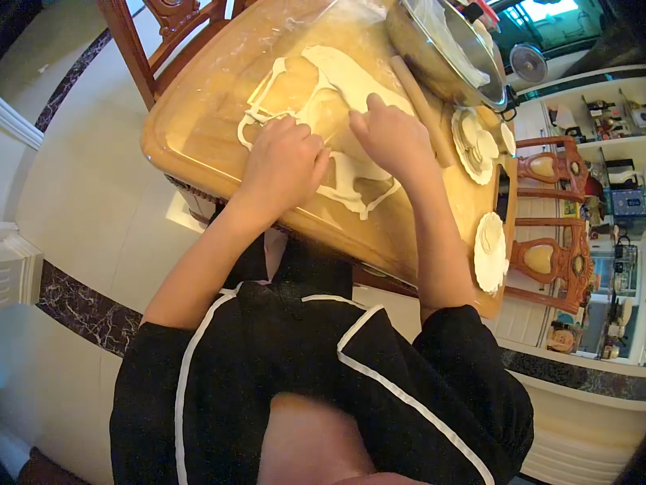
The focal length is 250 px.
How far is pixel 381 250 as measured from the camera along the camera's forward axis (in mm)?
365

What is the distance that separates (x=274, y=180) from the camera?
24.4cm

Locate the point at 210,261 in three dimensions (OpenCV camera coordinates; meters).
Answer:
(-0.122, 0.020, 0.249)

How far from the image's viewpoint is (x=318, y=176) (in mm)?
272

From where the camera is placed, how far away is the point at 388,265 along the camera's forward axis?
37.6 centimetres

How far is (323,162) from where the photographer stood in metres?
0.277

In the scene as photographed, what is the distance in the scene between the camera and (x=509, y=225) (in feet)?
1.845

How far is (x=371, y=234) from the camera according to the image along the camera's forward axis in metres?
0.354

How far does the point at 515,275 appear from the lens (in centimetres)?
126.3

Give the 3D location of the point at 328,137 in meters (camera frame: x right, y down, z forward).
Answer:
(0.009, -0.146, 0.324)

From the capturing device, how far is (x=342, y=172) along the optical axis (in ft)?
1.080
